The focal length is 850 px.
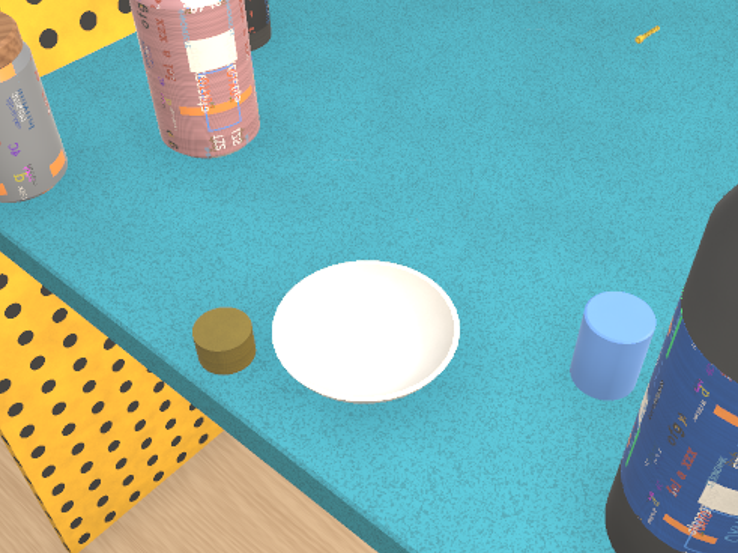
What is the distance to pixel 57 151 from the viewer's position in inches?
23.02

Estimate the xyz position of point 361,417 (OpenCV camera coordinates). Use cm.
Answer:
(-0.4, 7.5, 45.6)

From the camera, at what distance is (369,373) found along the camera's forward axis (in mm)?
472

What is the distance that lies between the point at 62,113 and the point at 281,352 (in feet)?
1.039

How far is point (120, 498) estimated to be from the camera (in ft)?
3.994

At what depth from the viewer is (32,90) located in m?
0.546

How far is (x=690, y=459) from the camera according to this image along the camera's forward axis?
31.8 cm

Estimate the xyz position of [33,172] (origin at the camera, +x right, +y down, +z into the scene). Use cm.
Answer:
(-21.9, -6.8, 57.0)

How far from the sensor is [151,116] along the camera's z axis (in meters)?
0.654

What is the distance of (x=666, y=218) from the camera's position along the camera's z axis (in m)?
0.565

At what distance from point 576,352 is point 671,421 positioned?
13.8 cm

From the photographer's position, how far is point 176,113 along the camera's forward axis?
58.6 centimetres

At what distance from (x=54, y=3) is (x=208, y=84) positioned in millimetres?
302

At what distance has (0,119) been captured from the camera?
0.536m

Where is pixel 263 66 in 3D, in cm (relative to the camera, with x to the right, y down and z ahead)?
(-8.5, -17.0, 70.2)

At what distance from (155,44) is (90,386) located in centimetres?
61.6
